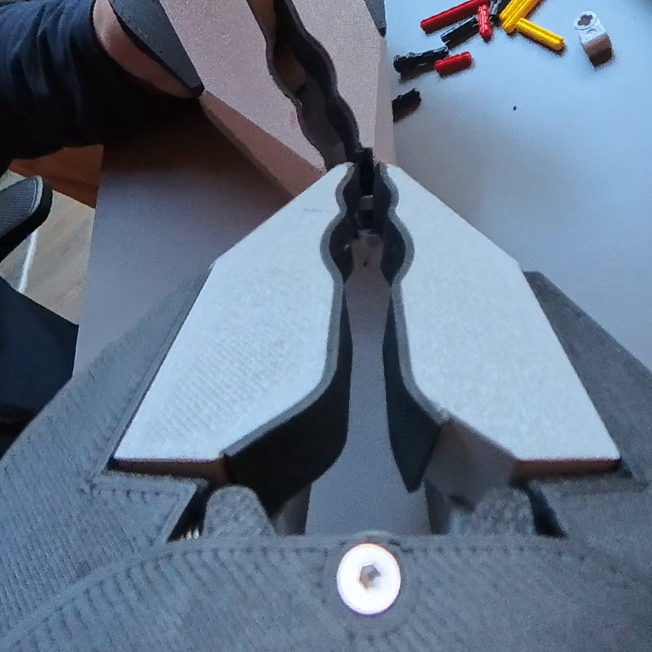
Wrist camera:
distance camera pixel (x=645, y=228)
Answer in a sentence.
The distance between the lens and pixel (x=645, y=228) is 134 millimeters.
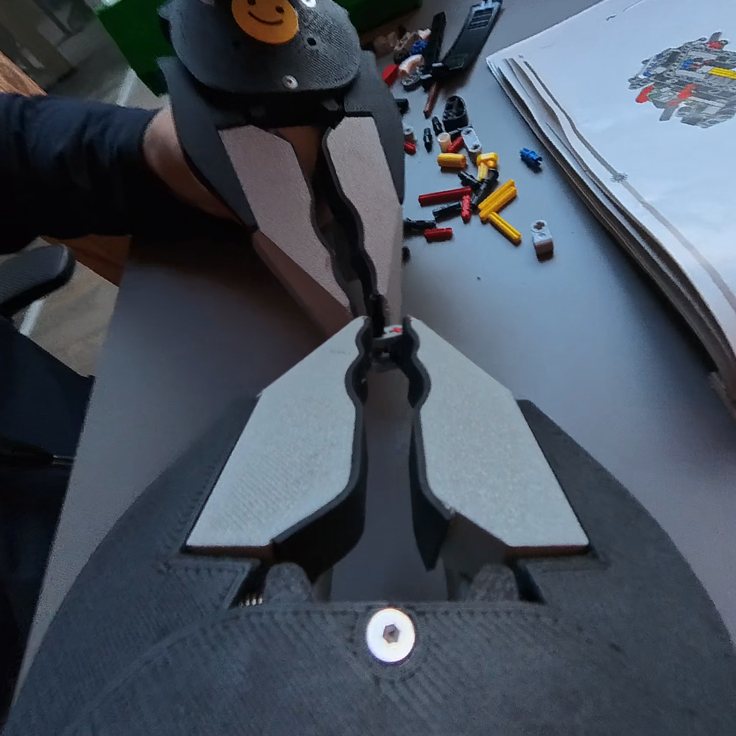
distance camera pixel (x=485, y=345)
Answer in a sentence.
The distance between the lens and pixel (x=485, y=345) is 176 millimeters.
